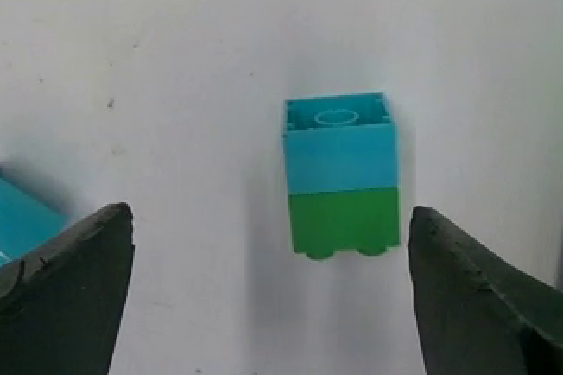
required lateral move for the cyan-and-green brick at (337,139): right
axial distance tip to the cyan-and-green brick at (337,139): 0.038 m
